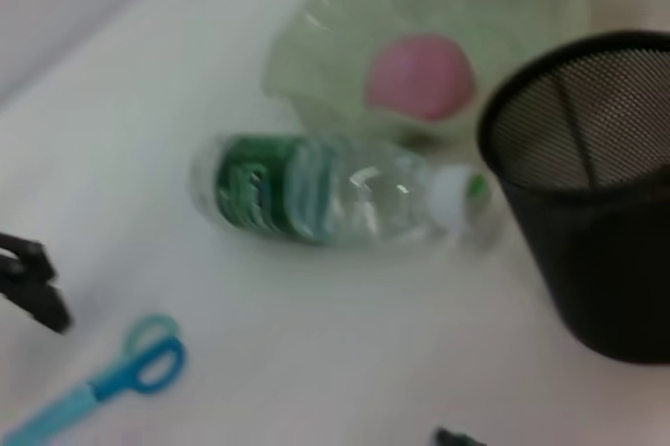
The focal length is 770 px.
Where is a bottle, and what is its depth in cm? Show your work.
Pixel: (335, 191)
Endpoints: (340, 135), (340, 245)
Apparent size = 245 - 135 = 110 px
Actual size ≈ 5.8 cm
Depth = focal length × actual size / apparent size = 770 × 5.8 / 110 = 40.6 cm
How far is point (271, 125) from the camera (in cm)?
56.0
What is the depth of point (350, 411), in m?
0.349
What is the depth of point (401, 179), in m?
0.381
